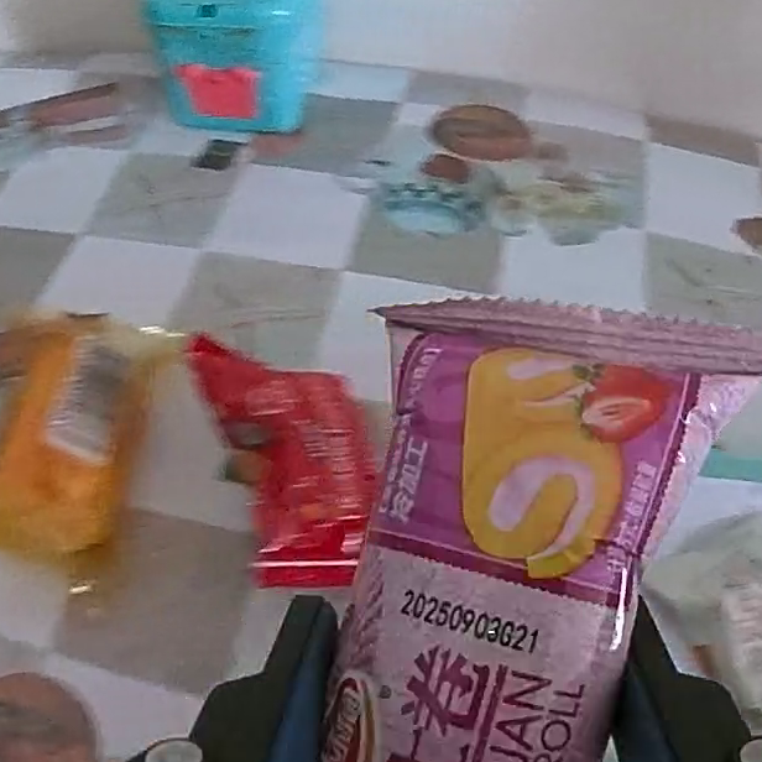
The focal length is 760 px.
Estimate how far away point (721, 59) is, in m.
0.367
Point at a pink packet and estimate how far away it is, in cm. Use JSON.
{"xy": [549, 445], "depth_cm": 10.3}
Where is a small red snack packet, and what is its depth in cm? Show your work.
Position in the image: (295, 423)
Endpoints: (266, 366), (338, 586)
Apparent span = √((338 − 266)² + (586 − 366)²) = 231 px
Actual span ≈ 7.0 cm
Distance from the camera = focal length × actual span ÷ apparent span = 760 × 7.0 ÷ 231 = 23.0 cm
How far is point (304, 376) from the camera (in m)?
0.237
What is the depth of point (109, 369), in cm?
24.6
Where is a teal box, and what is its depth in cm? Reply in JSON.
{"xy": [233, 10], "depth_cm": 29.1}
